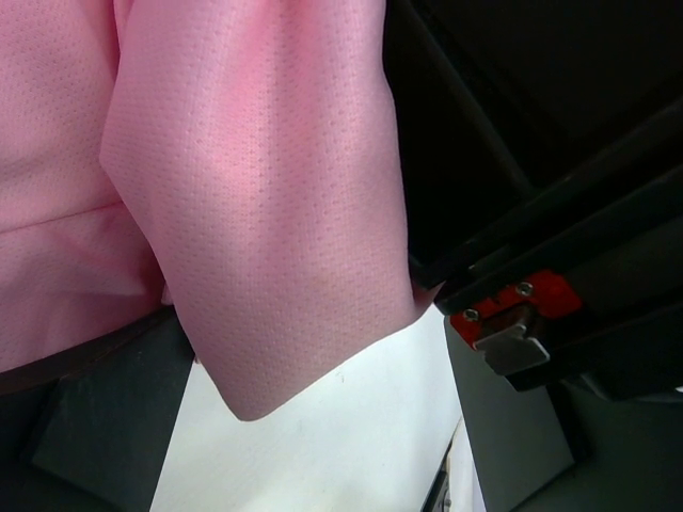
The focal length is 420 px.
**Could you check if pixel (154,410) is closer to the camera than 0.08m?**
Nope

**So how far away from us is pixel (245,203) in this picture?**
0.067m

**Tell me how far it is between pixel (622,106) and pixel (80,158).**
0.114m

